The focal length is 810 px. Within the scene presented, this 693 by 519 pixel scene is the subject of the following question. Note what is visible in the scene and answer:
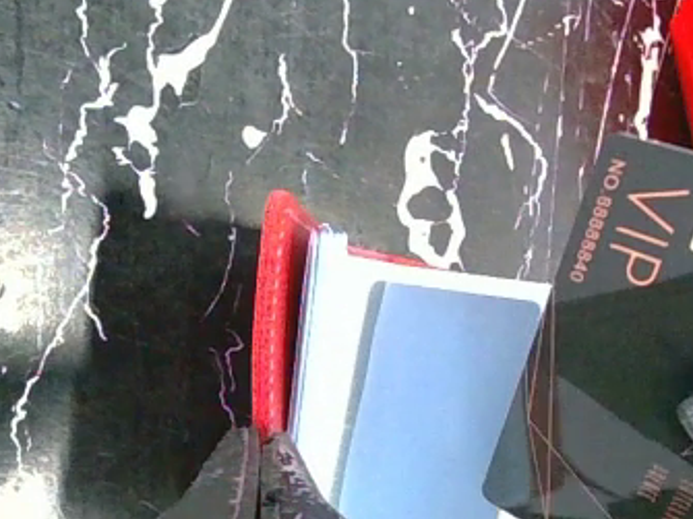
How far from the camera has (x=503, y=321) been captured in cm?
25.3

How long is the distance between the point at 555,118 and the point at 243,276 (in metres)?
0.12

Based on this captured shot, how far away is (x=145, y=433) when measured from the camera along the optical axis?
0.651 feet

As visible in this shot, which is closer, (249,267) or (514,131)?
(249,267)

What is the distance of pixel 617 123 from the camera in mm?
293

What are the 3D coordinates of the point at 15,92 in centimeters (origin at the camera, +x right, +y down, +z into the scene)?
(-7.4, -3.8, 17.8)

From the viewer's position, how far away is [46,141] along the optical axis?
0.18 metres

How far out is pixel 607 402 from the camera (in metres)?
0.17

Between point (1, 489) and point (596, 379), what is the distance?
135 mm

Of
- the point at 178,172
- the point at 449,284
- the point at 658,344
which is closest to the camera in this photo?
the point at 658,344

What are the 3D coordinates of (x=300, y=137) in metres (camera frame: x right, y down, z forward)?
(-0.013, -0.032, 0.221)

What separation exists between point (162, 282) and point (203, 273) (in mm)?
12

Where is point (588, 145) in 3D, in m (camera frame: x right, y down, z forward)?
(0.081, -0.038, 0.286)

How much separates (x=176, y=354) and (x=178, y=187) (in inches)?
1.67

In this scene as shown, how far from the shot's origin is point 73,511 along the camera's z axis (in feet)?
0.62

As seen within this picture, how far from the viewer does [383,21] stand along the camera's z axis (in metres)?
0.23

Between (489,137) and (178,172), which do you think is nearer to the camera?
(178,172)

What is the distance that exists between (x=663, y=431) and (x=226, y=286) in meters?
0.11

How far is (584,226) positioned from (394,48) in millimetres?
95

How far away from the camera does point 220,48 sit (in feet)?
0.68

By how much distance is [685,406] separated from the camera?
152 mm

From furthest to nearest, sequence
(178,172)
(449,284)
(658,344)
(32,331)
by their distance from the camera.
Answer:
(449,284)
(178,172)
(32,331)
(658,344)
